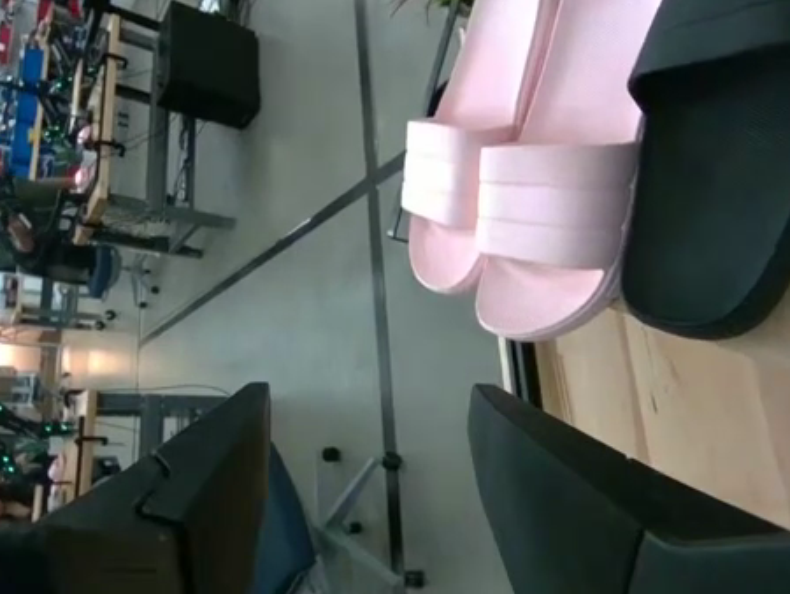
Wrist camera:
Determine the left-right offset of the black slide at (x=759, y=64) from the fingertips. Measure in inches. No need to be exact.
7 inches right

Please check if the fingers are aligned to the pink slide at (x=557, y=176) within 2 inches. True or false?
false

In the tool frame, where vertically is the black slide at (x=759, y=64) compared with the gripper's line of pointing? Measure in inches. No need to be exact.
3 inches up

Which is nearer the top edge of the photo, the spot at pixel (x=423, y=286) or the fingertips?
the spot at pixel (x=423, y=286)

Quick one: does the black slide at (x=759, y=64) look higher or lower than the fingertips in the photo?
higher

